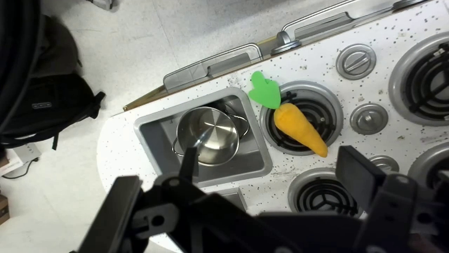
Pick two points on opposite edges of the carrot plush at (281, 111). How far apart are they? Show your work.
Actual size ≈ 17.3 cm
Edges: (251, 77), (322, 156)
Size in pixels = √((322 − 251)² + (156 − 77)²) = 106 px
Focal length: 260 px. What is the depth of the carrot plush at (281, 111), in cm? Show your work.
Distance from the camera = focal length × actual size ÷ size in pixels = 260 × 17.3 ÷ 106 = 42.4 cm
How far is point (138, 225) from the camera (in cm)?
9.0
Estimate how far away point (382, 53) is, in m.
0.360
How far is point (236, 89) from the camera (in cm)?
44.4
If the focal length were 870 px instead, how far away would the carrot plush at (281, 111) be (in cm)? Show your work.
Distance from the camera = focal length × actual size ÷ size in pixels = 870 × 17.3 ÷ 106 = 142.0 cm
